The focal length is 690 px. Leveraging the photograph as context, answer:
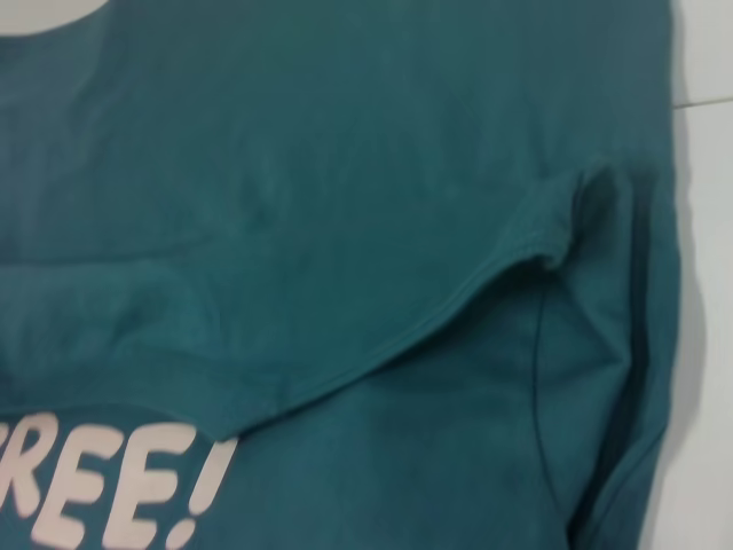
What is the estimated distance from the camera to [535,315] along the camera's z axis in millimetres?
277

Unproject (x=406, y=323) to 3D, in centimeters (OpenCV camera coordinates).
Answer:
(1.4, 2.0, 29.9)

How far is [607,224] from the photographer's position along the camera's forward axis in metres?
0.277

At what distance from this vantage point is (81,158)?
0.468m

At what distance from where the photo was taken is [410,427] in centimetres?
27.2

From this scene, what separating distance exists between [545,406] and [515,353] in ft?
0.079

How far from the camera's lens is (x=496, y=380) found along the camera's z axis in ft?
0.881

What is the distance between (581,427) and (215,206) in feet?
0.767

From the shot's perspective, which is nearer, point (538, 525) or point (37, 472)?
point (538, 525)

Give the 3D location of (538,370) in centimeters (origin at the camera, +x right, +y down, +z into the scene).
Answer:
(6.3, 3.5, 26.5)

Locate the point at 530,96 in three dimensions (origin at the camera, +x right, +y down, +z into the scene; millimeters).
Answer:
(77, -88, 340)

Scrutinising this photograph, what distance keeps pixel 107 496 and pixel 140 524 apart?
27 mm

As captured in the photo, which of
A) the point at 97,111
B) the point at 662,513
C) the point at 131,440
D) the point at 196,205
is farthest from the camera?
the point at 97,111

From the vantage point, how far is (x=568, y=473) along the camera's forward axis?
9.60 inches

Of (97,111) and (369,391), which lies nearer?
(369,391)

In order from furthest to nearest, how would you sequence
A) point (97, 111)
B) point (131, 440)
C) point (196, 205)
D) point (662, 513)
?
point (97, 111)
point (196, 205)
point (131, 440)
point (662, 513)

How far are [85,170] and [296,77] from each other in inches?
6.10

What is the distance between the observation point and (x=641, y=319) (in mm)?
261

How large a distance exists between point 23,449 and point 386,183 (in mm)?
223

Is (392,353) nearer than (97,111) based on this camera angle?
Yes

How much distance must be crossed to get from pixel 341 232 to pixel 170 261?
104 mm

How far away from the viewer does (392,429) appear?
0.900ft

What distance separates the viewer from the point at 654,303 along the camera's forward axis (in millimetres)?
262
